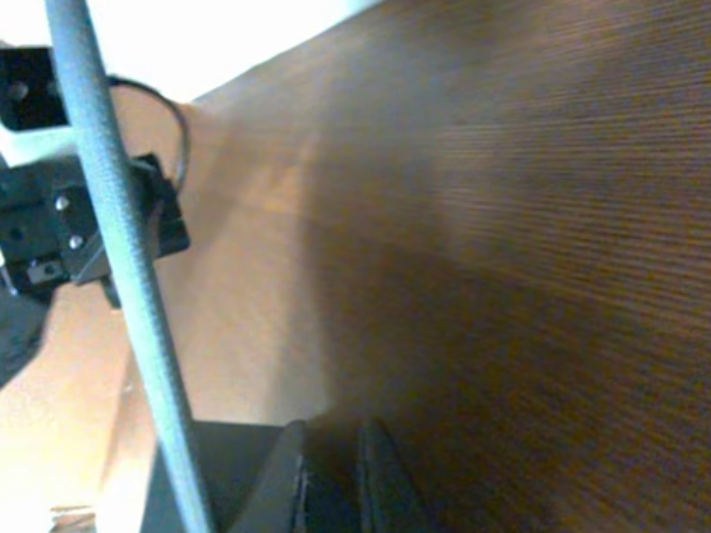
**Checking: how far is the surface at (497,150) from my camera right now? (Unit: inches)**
7.9 in.

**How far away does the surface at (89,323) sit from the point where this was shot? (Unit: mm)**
The camera is 854 mm from the surface at (89,323).

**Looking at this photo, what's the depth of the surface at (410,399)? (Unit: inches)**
Estimated at 8.6 in.

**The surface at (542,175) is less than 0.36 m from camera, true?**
Yes

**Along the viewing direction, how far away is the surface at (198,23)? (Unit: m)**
I'd estimate 0.464 m.

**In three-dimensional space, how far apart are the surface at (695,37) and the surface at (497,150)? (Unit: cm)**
Roughly 7.4 cm.

